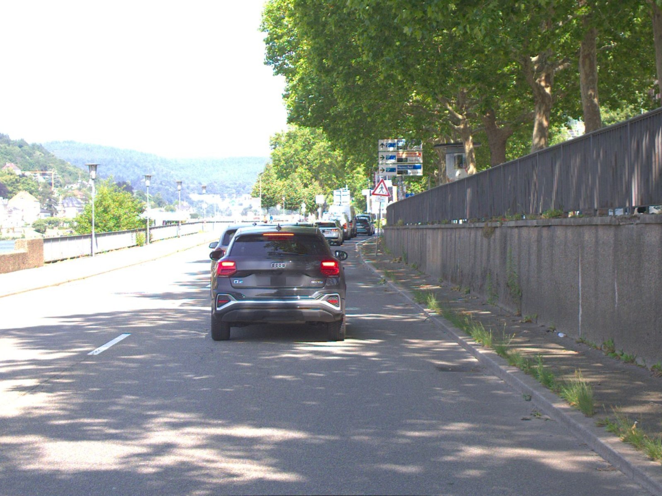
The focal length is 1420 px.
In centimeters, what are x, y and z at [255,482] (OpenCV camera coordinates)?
(-45, 139, 844)

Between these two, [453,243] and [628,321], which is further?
[453,243]

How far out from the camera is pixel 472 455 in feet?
31.5

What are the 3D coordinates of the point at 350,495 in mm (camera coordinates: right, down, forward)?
(107, 1387, 8004)

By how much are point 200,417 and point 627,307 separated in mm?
5261

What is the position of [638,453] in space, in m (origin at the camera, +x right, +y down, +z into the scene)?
(1.91, 1.27, 8.80)

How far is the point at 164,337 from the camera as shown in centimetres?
1944

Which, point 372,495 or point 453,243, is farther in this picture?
point 453,243

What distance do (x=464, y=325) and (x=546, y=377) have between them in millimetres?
7190

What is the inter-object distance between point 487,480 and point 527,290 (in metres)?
13.1

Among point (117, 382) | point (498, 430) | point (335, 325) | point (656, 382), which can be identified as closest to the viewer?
point (498, 430)

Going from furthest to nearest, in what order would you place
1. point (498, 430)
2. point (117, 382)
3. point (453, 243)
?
point (453, 243) → point (117, 382) → point (498, 430)

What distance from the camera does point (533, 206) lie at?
74.2 ft

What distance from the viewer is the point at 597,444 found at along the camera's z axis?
9.71m

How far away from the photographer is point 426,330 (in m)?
20.7

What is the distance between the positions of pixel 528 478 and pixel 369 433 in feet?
6.99

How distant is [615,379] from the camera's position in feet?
42.3

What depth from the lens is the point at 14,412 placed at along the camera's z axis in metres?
11.6

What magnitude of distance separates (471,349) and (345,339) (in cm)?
166

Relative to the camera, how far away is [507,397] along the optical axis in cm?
1291

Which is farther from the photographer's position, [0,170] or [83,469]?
[0,170]

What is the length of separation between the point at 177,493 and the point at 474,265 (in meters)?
22.2

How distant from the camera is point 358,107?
60.9m
